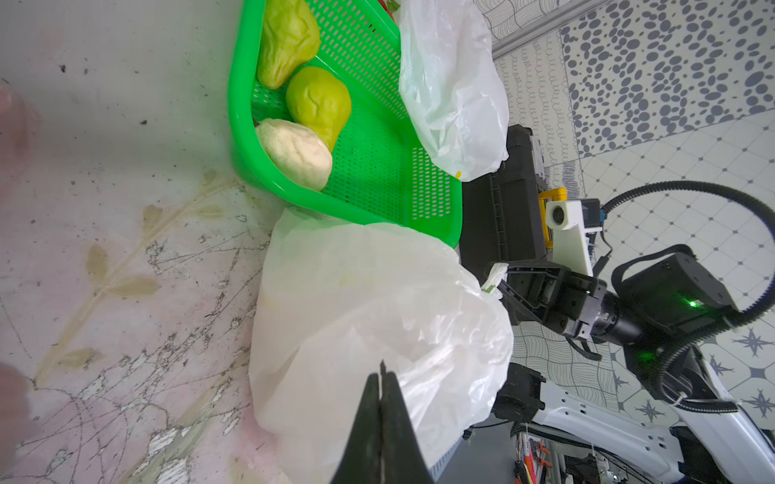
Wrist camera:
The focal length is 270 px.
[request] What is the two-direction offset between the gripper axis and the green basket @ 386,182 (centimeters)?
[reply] right 0.7 and down 4.6
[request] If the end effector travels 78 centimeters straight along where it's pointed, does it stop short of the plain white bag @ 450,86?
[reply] nope
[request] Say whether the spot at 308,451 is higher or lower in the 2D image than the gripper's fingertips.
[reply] lower
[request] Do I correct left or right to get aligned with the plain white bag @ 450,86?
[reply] right
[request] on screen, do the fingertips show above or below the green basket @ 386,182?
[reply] below
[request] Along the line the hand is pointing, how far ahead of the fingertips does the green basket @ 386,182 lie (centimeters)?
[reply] 38.9
